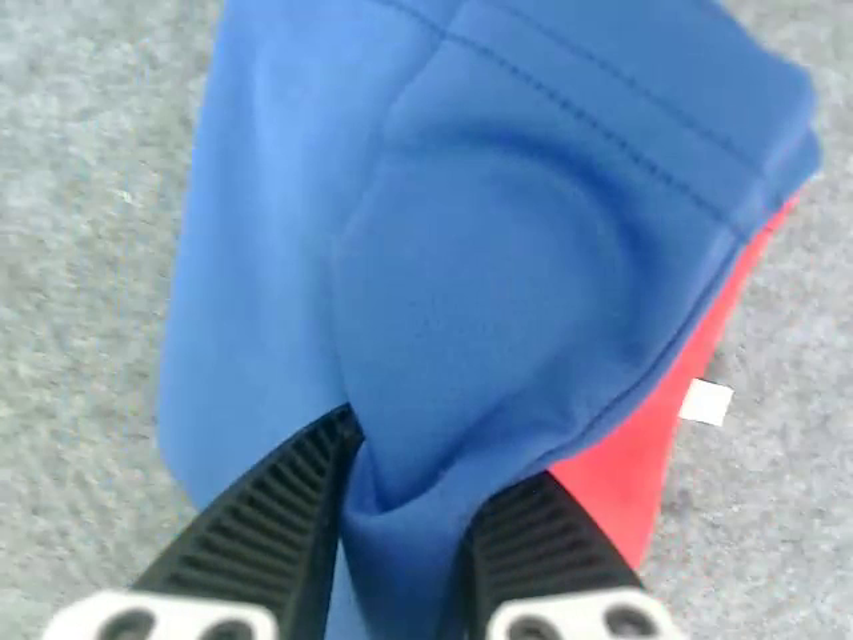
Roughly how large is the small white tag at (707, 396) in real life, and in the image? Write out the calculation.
True span ≈ 1.6 cm
Edge pixels: (701, 421), (711, 382)
Span in the image = √((711 - 701)² + (421 - 382)²) = 40 px
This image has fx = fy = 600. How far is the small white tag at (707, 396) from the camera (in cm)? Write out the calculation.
Depth = focal length · true span / span in the image = 600 · 1.6 / 40 = 24.0 cm
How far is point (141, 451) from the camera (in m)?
0.21
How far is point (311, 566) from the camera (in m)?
0.09
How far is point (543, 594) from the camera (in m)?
0.08
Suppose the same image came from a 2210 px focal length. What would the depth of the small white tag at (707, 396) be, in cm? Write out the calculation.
Depth = focal length · true span / span in the image = 2210 · 1.6 / 40 = 88.4 cm
